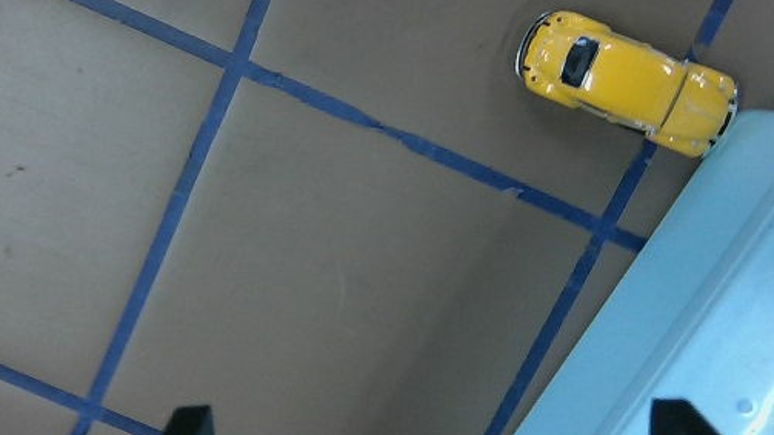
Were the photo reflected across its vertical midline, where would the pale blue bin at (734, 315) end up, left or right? left
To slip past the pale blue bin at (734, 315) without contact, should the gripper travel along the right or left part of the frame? left
